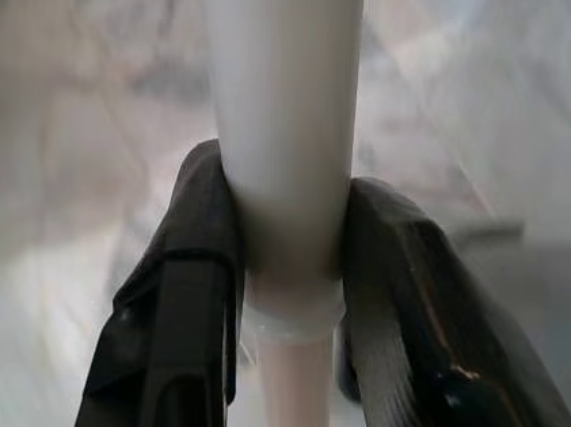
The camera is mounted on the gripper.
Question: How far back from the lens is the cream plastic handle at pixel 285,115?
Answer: That's 7 centimeters.

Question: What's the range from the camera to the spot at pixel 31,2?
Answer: Roughly 67 centimeters from the viewpoint.

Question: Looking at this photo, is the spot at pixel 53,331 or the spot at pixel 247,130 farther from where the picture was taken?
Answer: The farther one is the spot at pixel 53,331.

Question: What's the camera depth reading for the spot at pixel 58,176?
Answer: The camera is 65 centimeters from the spot at pixel 58,176.

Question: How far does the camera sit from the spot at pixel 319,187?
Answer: Estimated at 8 centimeters.

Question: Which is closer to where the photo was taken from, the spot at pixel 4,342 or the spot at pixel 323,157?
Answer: The spot at pixel 323,157 is closer.

